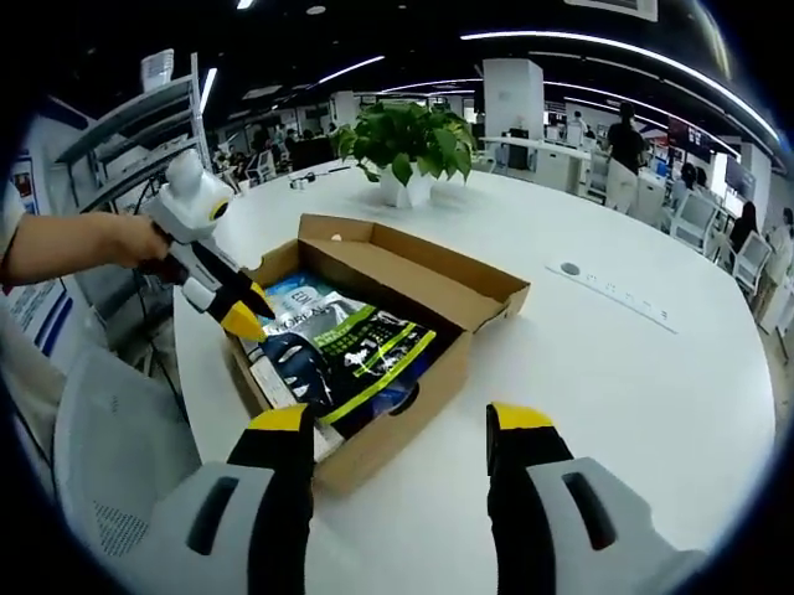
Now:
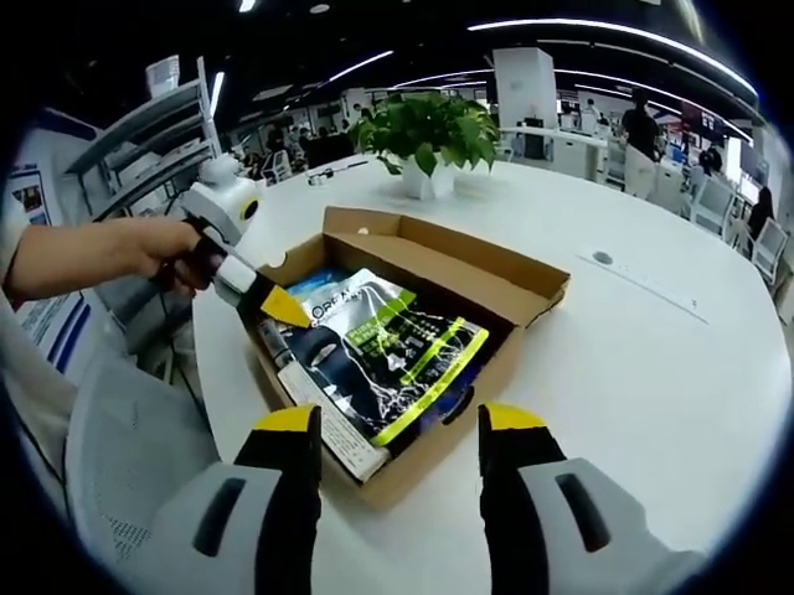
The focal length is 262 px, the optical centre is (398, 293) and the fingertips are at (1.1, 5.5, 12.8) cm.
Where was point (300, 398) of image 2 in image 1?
[269, 391]
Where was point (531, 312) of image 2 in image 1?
[480, 319]
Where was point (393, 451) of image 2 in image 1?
[346, 437]
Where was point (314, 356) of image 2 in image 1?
[282, 354]
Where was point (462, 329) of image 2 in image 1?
[412, 333]
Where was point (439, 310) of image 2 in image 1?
[396, 315]
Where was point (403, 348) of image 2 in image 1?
[359, 349]
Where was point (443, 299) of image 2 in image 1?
[401, 305]
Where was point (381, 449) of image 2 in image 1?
[337, 436]
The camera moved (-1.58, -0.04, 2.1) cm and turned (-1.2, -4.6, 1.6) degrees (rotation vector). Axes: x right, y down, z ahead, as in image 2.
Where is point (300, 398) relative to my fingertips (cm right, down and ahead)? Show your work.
In image 1: (269, 391)
Lens distortion: too large to triangulate
Depth: about 17.8 cm
Right of the camera: about -7.4 cm
Down from the camera: about 8.0 cm
From the fingertips = (right, down, depth) - fingertips = (-7.4, 8.0, 17.8) - (1.1, 5.5, 12.8) = (-8.5, 2.5, 5.0) cm
If I closed now, would that point be between the fingertips? no
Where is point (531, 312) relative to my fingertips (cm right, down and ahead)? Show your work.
In image 1: (480, 319)
Lens distortion: too large to triangulate
Depth: about 22.0 cm
Right of the camera: about 12.3 cm
Down from the camera: about 1.8 cm
From the fingertips = (right, down, depth) - fingertips = (12.3, 1.8, 22.0) - (1.1, 5.5, 12.8) = (11.2, -3.7, 9.2) cm
If I closed now, would that point be between the fingertips? no
